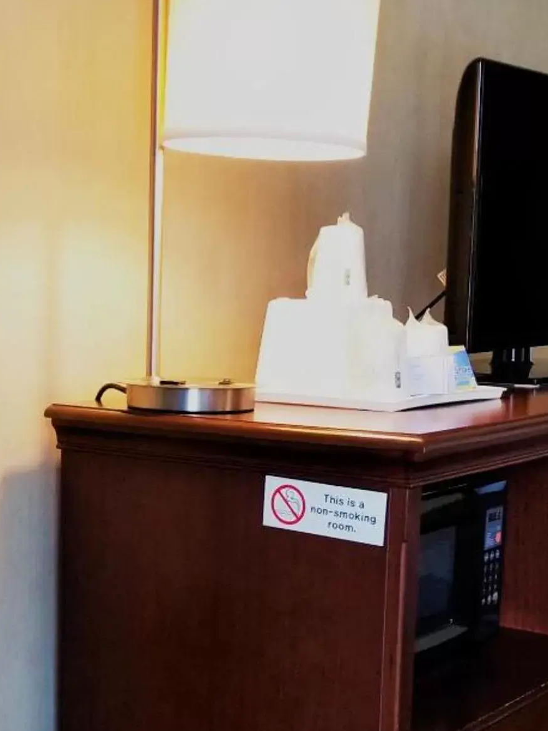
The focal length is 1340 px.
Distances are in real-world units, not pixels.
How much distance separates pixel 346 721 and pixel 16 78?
0.96m

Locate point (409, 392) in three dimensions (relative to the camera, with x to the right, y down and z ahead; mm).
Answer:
(182, 40, 1875)

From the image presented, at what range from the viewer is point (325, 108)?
1789mm

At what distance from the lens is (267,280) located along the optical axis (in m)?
2.40

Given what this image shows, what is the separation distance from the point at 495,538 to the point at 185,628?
0.73 meters

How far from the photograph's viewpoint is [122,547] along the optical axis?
1825mm

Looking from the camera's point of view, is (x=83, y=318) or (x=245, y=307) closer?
(x=83, y=318)

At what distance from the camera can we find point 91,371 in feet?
6.60

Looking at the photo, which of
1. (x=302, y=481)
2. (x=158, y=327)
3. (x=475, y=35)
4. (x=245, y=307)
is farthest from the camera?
(x=475, y=35)

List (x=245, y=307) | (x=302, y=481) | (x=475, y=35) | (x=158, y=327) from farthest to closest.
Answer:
(x=475, y=35)
(x=245, y=307)
(x=158, y=327)
(x=302, y=481)

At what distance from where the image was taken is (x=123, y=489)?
1.82 meters

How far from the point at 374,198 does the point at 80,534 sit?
43.1 inches

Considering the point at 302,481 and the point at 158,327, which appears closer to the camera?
the point at 302,481

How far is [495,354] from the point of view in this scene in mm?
2538

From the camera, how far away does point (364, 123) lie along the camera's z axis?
1.86m

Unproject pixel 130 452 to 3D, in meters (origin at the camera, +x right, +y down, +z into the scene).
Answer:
(-0.19, 0.12, 1.80)

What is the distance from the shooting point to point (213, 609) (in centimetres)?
174

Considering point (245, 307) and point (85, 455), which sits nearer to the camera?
point (85, 455)

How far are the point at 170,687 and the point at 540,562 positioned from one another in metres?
0.82

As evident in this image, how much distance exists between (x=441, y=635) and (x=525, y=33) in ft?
5.30

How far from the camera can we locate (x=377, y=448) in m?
1.54

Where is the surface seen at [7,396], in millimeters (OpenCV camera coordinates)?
(-373, 43, 1858)

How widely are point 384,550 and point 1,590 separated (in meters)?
0.59
